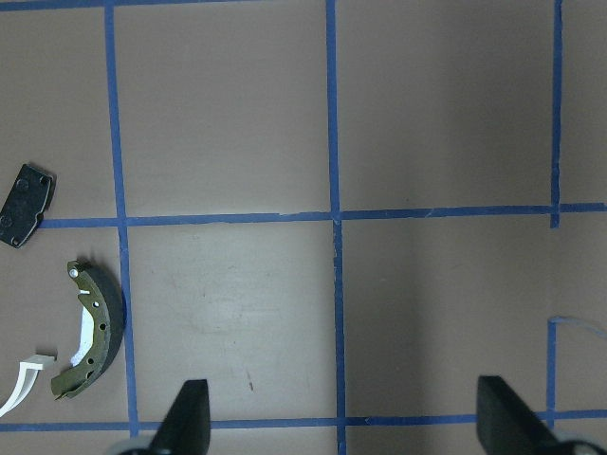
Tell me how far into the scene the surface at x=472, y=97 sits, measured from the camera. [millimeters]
476

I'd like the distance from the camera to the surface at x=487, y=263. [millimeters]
490

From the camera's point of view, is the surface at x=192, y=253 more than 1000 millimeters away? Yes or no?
no

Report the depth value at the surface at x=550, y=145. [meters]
0.480

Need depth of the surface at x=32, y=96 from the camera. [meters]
0.482

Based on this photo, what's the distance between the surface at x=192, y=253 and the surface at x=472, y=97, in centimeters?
35.3

